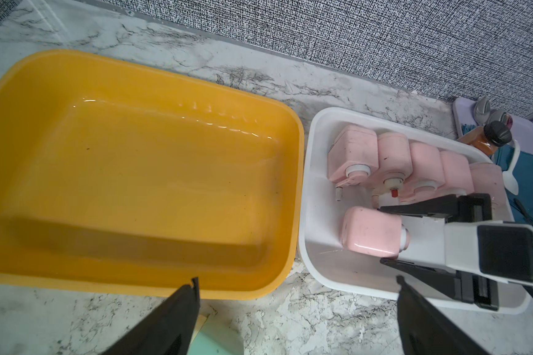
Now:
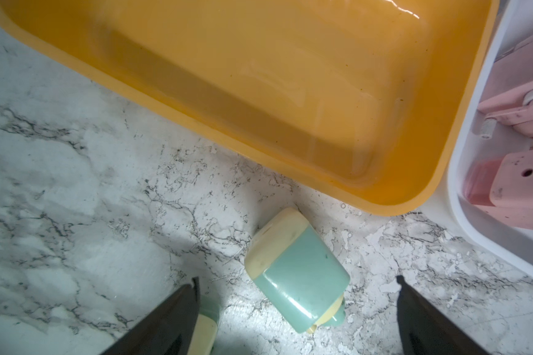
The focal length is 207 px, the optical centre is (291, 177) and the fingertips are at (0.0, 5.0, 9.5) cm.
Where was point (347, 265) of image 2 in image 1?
[267, 342]
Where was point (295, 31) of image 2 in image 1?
[187, 172]
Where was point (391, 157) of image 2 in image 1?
[278, 238]
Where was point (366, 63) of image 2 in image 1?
[244, 177]
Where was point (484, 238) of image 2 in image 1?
[339, 284]
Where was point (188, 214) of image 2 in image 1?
out of view
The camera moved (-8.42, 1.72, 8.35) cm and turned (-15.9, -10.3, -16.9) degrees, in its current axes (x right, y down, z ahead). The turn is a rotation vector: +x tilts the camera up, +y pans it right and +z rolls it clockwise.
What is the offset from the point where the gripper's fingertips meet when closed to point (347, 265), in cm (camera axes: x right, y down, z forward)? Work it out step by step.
Match in image 1: (267, 342)
Lens distortion: small
Corrected for the turn = (267, 342) rotated by (15.9, 10.3, 16.9) degrees = (273, 256)
Disparity in x = 273 − 347 = -74 px
Pixels from centre = 273 − 291 = -18 px
Depth = (focal length × move right − pixels from centre × move ahead) ÷ disparity = (207 × (-8.42) − (-18) × 8.35) ÷ (-74) = (-1742.94 − (-150.3)) ÷ (-74) = -1592.64 ÷ (-74) = 21.5 cm
Right of the camera ≈ 5.8 cm
Down from the camera ≈ 8.6 cm
From the fingertips = (right, down, depth) − fingertips = (5.8, 8.6, 21.5) − (0.0, 5.0, 9.5) = (5.8, 3.6, 12.0) cm
Between the fingers? no
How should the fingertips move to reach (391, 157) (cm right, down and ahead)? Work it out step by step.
Match in image 1: (278, 238)
Lens distortion: small
Corrected for the turn = (278, 238) rotated by (15.9, 10.3, 16.9) degrees = (307, 179)
Disparity in x = 307 − 391 = -84 px
Pixels from centre = 307 − 291 = 16 px
Depth = (focal length × move right − pixels from centre × move ahead) ÷ disparity = (207 × (-8.42) − 16 × 8.35) ÷ (-84) = (-1742.94 − 133.6) ÷ (-84) = -1876.54 ÷ (-84) = 22.3 cm
Right of the camera ≈ 10.7 cm
Down from the camera ≈ -2.0 cm
From the fingertips = (right, down, depth) − fingertips = (10.7, -2.0, 22.3) − (0.0, 5.0, 9.5) = (10.7, -7.0, 12.8) cm
Between the fingers? no
